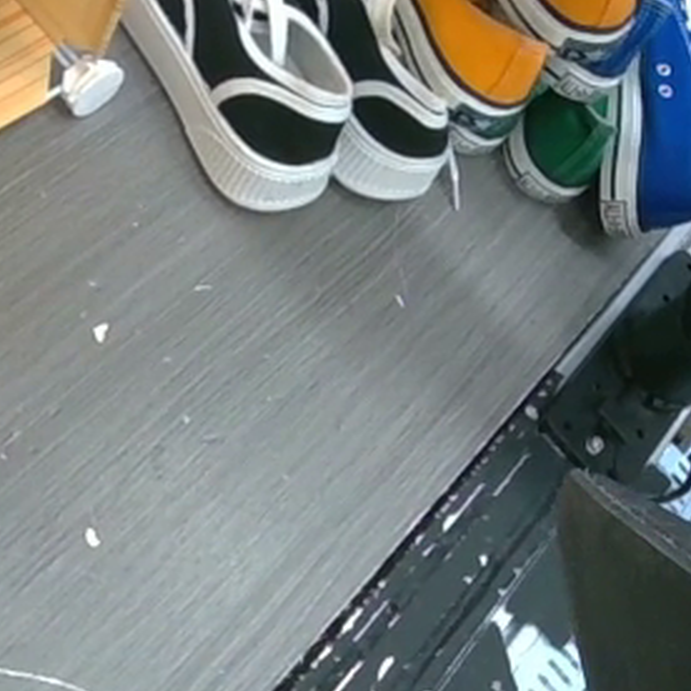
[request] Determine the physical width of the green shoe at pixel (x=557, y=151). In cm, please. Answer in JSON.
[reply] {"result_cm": 7.1}
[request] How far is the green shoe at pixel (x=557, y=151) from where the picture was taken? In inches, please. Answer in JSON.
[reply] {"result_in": 25.0}
